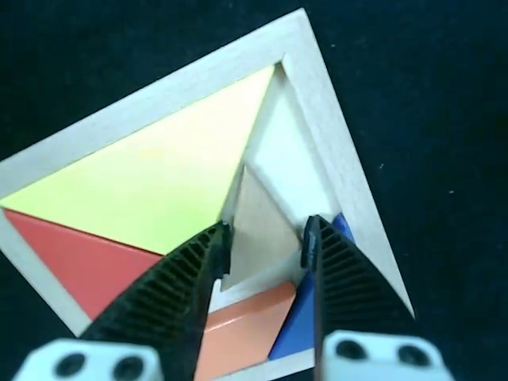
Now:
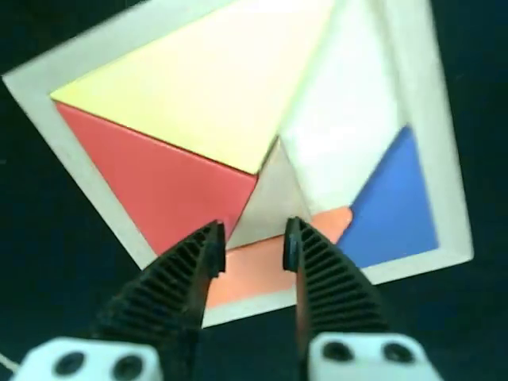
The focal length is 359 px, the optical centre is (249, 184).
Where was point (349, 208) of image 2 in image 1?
[295, 289]
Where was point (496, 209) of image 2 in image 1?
[438, 285]
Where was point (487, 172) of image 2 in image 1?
[423, 252]
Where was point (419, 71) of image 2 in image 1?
[344, 166]
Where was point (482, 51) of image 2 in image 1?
[401, 146]
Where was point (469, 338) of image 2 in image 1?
out of view
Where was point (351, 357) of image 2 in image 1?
on the gripper
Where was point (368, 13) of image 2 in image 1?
[290, 118]
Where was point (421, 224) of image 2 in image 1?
hidden
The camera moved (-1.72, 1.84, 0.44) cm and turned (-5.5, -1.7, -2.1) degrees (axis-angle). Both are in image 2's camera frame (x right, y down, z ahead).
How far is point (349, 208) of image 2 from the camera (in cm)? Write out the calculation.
Match in image 1: (295, 289)
Lens distortion: small
With the camera's turn undone = (295, 289) rotated by (5.5, 1.7, 2.1) degrees = (301, 255)
Disparity in x = 301 - 349 = -48 px
Pixels from centre = 301 - 249 = 52 px
Depth = (focal length * move right - pixels from centre * move ahead) / disparity = (359 * (-1.72) - 52 * 0.44) / (-48) = (-617.48 - 22.88) / (-48) = -640.36 / (-48) = 13.3 cm
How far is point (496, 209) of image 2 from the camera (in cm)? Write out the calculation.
Match in image 1: (438, 285)
Lens distortion: small
With the camera's turn undone = (438, 285) rotated by (5.5, 1.7, 2.1) degrees = (444, 257)
Disparity in x = 444 - 496 = -52 px
Pixels from centre = 444 - 249 = 195 px
Depth = (focal length * move right - pixels from centre * move ahead) / disparity = (359 * (-1.72) - 195 * 0.44) / (-52) = (-617.48 - 85.8) / (-52) = -703.28 / (-52) = 13.5 cm
